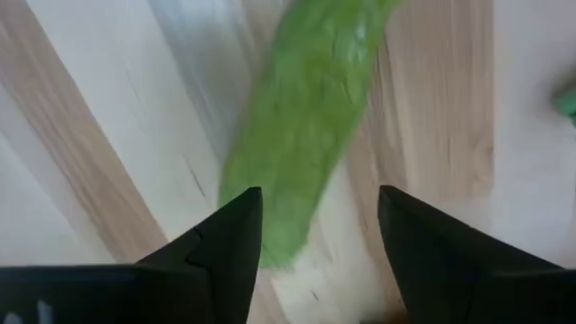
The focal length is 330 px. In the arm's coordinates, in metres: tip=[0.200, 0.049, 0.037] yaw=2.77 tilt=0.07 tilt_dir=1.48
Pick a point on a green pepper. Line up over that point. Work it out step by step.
Green pepper: at (307, 101)
Going straight down, the gripper lands at: (310, 148)
Gap right in the picture ≈ -0.001 m
Gap up in the picture ≈ 0.022 m
Picture right, in the arm's axes = (cos(yaw), sin(yaw)) = (cos(2.77), sin(2.77)) = (-0.932, 0.363)
Picture up, in the arm's axes = (-sin(yaw), cos(yaw)) = (-0.363, -0.932)
Move = gap right × picture right + gap up × picture up = -0.001 × (-0.932, 0.363) + 0.022 × (-0.363, -0.932) = (-0.007, -0.021) m
Target = tip + move = (0.200, 0.049) + (-0.007, -0.021) = (0.193, 0.028) m
Distance to move = √((-0.007)² + (-0.021)²) = 0.022 m
Lined up already (within 0.02 m)? 0.022 ≥ 0.02, so no
